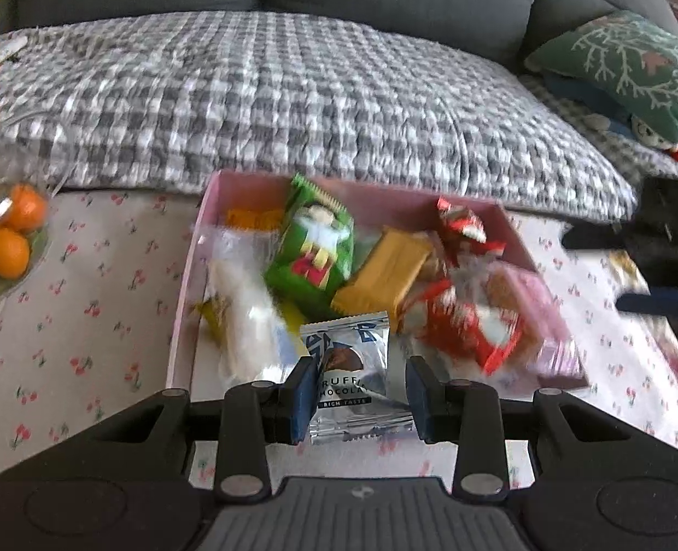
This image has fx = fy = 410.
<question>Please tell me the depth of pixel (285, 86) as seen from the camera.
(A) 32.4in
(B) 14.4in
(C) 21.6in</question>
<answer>B</answer>
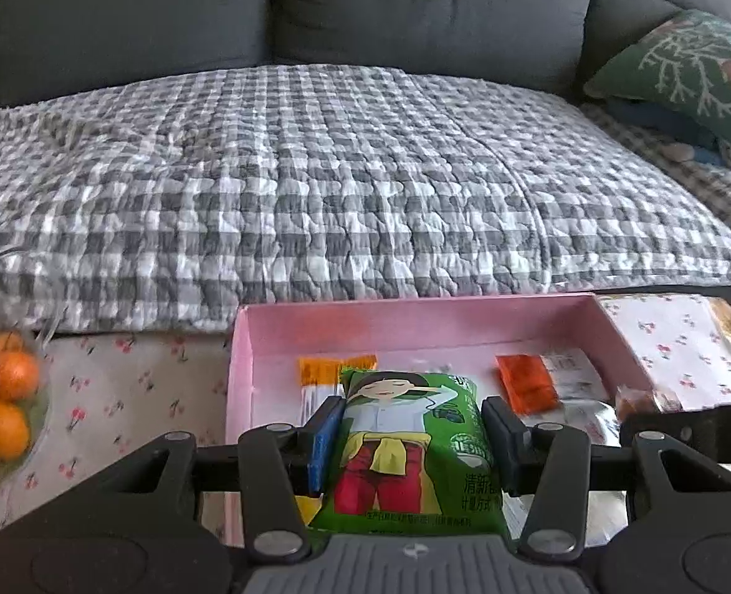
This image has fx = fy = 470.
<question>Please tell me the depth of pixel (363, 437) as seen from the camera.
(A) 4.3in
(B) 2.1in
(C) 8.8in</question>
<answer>A</answer>
